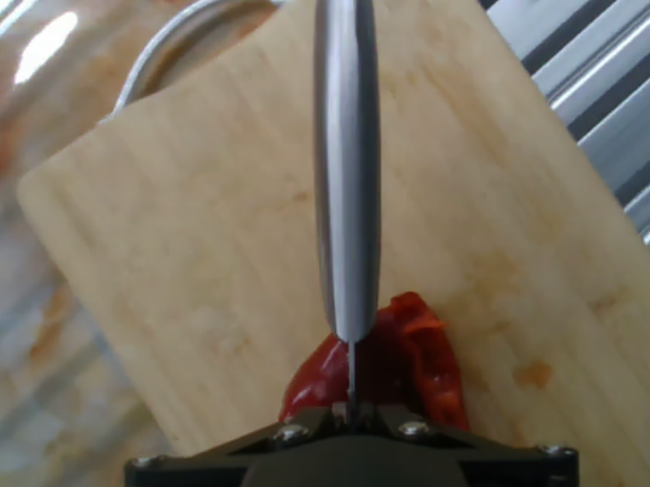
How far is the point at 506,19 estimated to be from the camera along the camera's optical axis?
0.31 metres

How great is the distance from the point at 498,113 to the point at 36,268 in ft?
0.77

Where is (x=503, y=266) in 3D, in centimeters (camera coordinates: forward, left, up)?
(28.9, -8.2, -1.0)

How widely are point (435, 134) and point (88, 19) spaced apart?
183 millimetres

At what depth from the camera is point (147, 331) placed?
30.1 cm

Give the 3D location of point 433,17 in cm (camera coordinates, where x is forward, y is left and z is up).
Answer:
(29.6, -5.1, 10.6)

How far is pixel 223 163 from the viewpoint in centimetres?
30.2

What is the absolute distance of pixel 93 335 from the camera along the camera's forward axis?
32.1 centimetres

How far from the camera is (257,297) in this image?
0.30 m

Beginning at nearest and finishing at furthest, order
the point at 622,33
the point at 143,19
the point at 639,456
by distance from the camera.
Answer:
the point at 639,456 < the point at 622,33 < the point at 143,19

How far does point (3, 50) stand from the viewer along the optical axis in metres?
0.33

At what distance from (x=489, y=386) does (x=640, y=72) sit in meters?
0.17

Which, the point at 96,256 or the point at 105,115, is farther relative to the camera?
the point at 105,115

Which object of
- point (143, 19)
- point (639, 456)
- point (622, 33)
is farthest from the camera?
point (143, 19)

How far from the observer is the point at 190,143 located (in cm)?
30.4

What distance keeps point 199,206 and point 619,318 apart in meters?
0.20

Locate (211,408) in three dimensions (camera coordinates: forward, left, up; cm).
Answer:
(29.8, 5.2, -7.6)

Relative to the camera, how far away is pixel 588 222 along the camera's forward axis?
286 millimetres

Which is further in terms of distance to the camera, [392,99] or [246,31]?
[246,31]

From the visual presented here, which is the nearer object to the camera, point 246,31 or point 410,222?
point 410,222

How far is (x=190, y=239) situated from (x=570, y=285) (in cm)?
17.7

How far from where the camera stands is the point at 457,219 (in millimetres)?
292

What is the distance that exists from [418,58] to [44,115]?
187 mm
